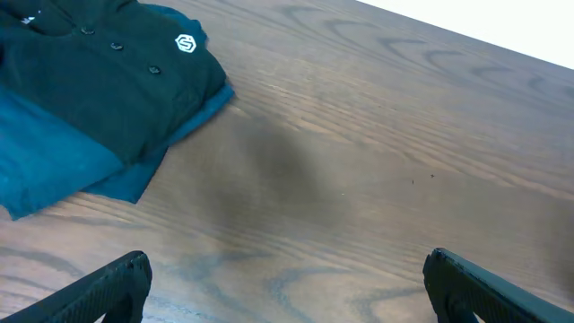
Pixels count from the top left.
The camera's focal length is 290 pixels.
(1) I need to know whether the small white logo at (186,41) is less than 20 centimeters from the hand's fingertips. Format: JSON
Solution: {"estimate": false}
